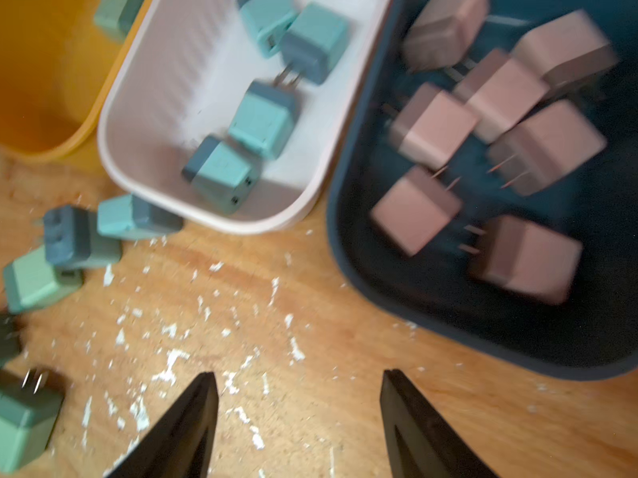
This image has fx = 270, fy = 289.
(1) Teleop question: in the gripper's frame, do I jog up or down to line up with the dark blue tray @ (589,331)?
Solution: Down.
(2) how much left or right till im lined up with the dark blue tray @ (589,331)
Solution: Right by 0.156 metres.
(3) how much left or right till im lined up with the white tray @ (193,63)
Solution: Left by 0.095 metres.
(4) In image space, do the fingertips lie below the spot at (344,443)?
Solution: No.
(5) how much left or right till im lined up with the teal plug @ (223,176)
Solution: Left by 0.059 metres.
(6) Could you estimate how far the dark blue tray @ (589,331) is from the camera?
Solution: 0.144 metres.
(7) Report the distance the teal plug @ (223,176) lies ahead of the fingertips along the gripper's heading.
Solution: 0.138 metres.
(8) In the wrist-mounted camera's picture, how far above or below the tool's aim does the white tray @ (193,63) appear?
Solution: Up by 0.107 metres.
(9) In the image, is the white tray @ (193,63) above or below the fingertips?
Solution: Above.
